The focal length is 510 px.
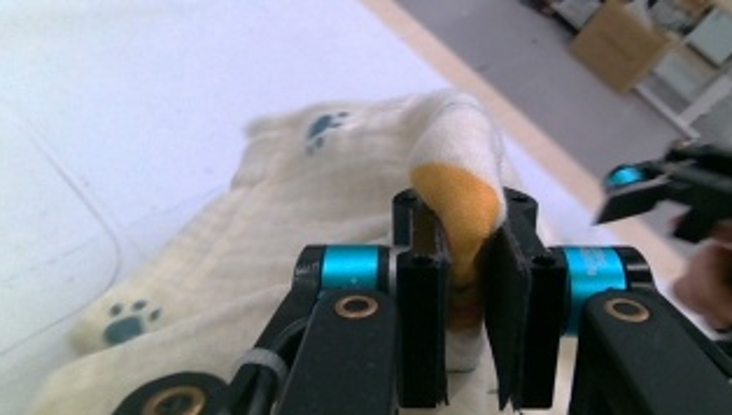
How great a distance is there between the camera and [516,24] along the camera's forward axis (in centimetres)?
286.3

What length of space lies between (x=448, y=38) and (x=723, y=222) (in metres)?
2.15

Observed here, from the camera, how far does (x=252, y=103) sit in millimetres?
324

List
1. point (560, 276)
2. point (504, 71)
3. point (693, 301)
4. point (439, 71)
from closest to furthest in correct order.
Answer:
point (560, 276) < point (693, 301) < point (439, 71) < point (504, 71)

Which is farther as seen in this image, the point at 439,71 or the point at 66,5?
the point at 439,71

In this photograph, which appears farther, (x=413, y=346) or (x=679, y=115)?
(x=679, y=115)

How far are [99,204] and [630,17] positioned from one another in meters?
3.25

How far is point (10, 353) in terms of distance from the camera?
181 mm

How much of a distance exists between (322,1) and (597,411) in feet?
1.49

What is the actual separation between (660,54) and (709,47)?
794 mm

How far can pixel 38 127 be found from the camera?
0.24 metres

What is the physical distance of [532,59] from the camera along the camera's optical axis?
2.61 meters

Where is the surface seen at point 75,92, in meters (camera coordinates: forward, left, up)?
(0.268, 0.147, 0.059)

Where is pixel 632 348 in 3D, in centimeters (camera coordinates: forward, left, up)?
(5.8, -3.2, -1.7)

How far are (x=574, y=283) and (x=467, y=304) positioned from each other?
0.03 metres

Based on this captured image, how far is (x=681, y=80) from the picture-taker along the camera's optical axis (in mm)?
3359

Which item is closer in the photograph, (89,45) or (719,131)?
(89,45)

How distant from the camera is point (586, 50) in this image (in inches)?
117.60

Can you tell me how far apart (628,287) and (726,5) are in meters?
3.60

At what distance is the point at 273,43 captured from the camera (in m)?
0.38

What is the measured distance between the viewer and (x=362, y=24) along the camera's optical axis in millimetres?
465

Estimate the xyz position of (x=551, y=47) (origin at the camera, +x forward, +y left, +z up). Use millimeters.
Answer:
(2896, -1100, 948)

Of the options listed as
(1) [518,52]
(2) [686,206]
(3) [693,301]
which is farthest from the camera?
(1) [518,52]
